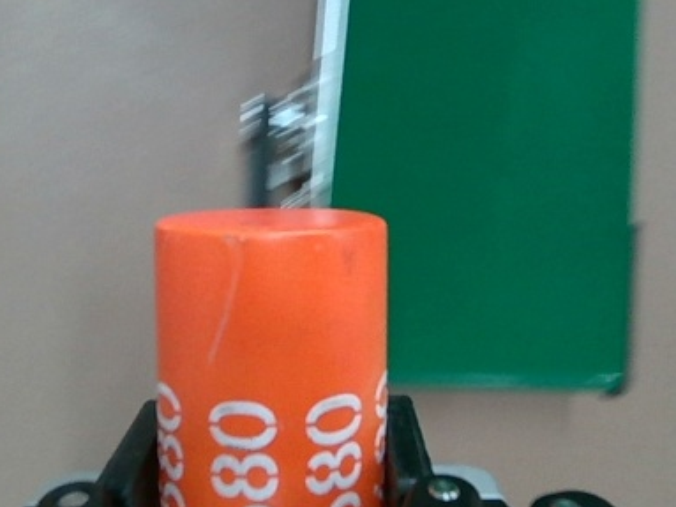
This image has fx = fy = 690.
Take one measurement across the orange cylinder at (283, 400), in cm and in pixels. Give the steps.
True size ≈ 4.2 cm
Edge pixels: (157, 400), (385, 400)
Size in the image = 385 - 157 = 228 px
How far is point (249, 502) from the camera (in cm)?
11.4
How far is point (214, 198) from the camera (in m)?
0.33
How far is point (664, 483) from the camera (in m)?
0.39
